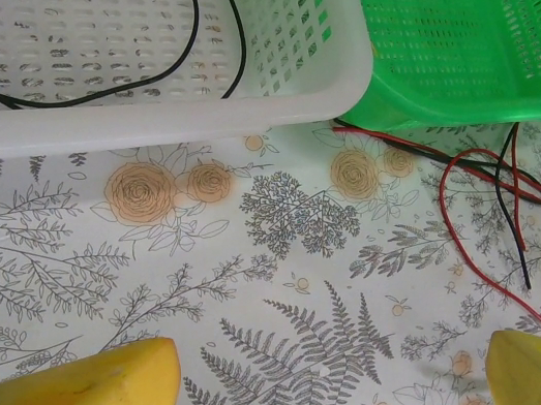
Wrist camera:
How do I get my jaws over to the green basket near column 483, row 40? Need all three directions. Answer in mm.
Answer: Right 150 mm, then up 48 mm, then forward 349 mm
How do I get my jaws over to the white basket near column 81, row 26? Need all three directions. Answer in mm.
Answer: Left 156 mm, then up 65 mm, then forward 206 mm
